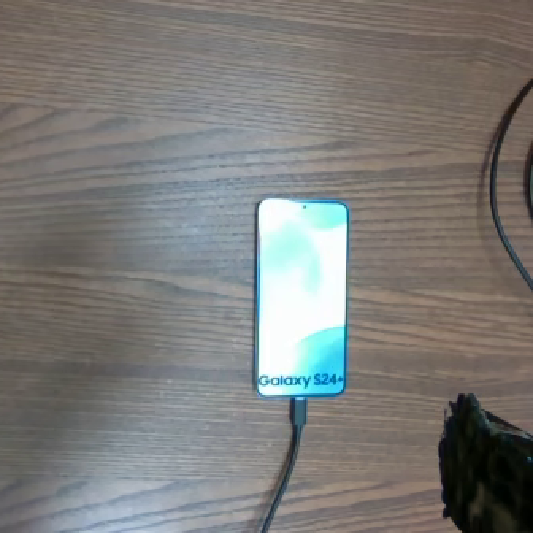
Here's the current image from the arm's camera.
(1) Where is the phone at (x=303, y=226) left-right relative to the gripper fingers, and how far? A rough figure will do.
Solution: right 8 cm
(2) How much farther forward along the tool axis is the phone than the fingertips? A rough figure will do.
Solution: 31 cm
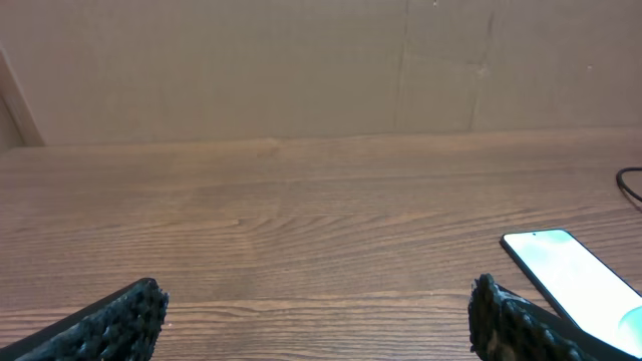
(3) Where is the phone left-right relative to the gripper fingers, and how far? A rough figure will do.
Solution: right 24 cm
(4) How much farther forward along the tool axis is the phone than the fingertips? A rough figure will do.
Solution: 14 cm
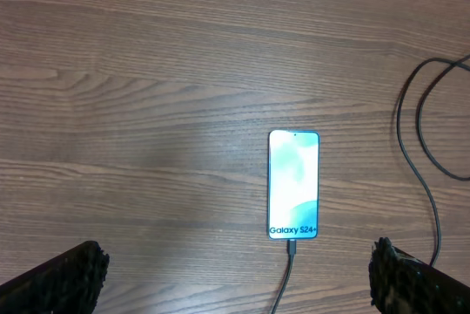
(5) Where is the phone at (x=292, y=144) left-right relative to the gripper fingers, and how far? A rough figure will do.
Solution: right 7 cm
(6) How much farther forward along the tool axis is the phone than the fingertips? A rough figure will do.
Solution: 31 cm
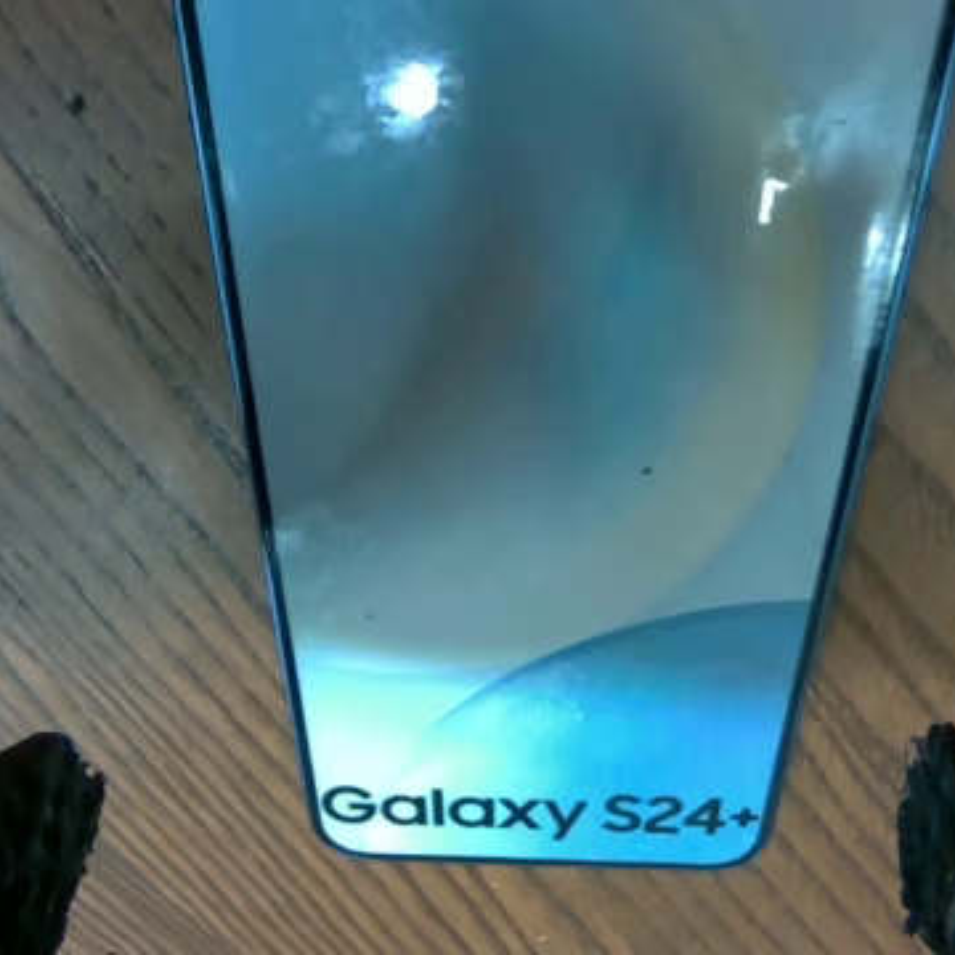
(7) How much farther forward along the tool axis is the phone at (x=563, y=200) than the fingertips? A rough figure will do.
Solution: 2 cm
